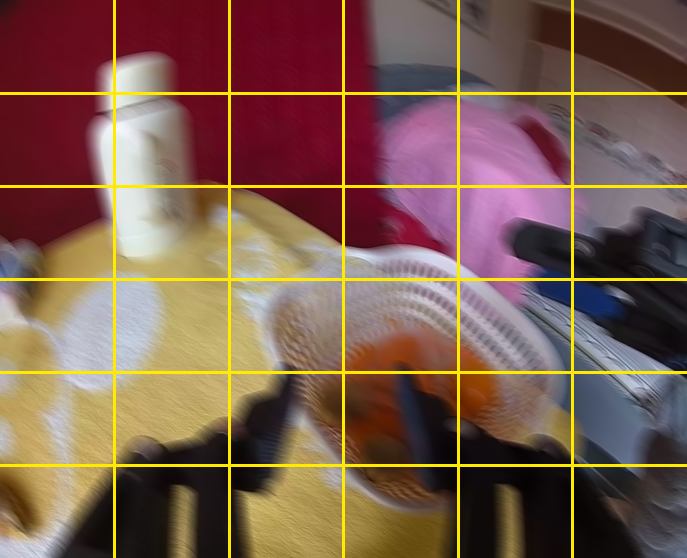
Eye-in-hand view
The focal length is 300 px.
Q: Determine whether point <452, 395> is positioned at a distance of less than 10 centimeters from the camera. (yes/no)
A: No
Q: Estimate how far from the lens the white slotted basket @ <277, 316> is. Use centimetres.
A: Approx. 17.6 centimeters
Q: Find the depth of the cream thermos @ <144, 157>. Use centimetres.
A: Approx. 21.9 centimeters
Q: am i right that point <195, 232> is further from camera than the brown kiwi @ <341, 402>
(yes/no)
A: Yes
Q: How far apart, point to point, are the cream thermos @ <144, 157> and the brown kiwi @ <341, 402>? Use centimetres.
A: Approx. 27.4 centimeters
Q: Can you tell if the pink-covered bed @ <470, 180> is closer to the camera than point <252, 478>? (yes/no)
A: No
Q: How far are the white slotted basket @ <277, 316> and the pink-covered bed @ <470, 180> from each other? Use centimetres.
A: Approx. 96.7 centimeters
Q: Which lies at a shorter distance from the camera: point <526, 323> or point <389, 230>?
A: Point <526, 323>
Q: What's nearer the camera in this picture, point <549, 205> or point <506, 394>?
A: Point <506, 394>
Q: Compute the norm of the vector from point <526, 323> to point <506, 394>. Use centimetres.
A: Approx. 5.4 centimeters
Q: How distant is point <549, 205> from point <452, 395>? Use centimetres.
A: Approx. 107.5 centimeters
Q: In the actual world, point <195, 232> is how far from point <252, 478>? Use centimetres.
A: Approx. 36.2 centimeters
